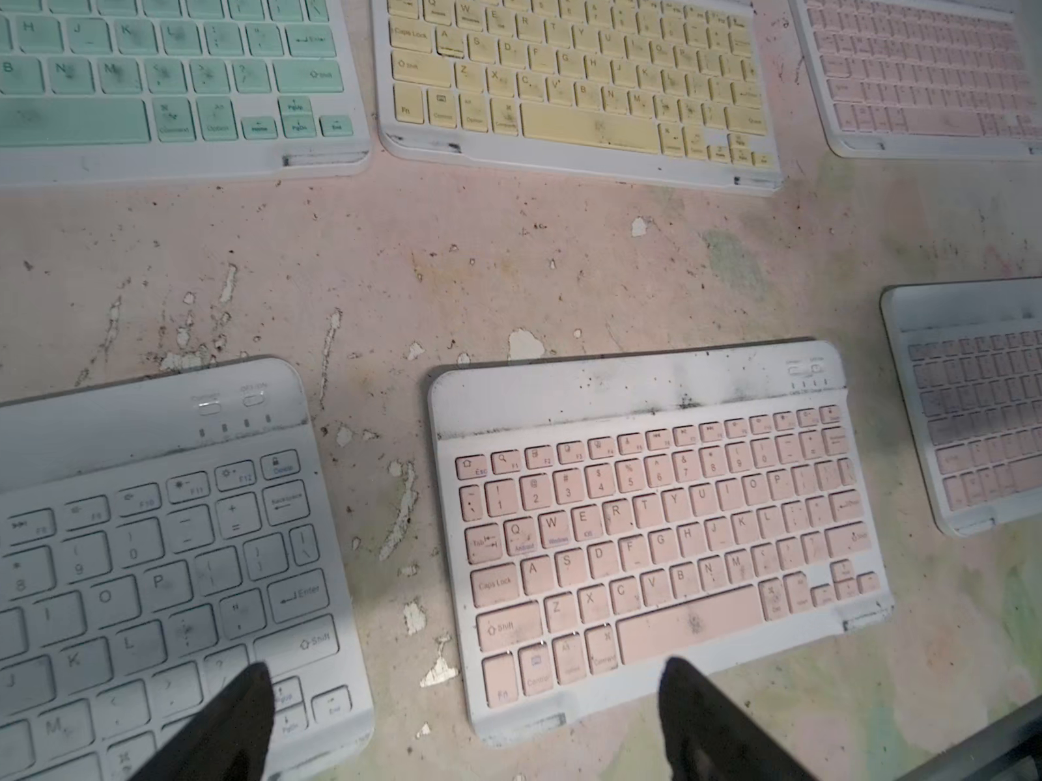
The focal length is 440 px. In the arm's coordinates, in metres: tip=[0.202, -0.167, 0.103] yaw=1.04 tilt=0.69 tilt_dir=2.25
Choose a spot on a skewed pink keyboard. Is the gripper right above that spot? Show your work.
Skewed pink keyboard: at (656, 541)
Going straight down, the gripper lands at: (408, 573)
Offset right in the picture ~ 0.120 m
Offset up in the picture ~ 0.008 m
Picture right, in the arm's axes = (cos(yaw), sin(yaw)) = (cos(1.04), sin(1.04)) = (0.506, 0.862)
Picture up, in the arm's axes = (-sin(yaw), cos(yaw)) = (-0.862, 0.506)
Move = offset right * picture right + offset up * picture up = 0.120 * (0.506, 0.862) + 0.008 * (-0.862, 0.506) = (0.054, 0.107) m
Goal = tip + move = (0.202, -0.167) + (0.054, 0.107) = (0.256, -0.060) m
Length of the move = sqrt(0.054**2 + 0.107**2) = 0.120 m
Lined up (within 0.02 m)? 0.120 >= 0.02, so no
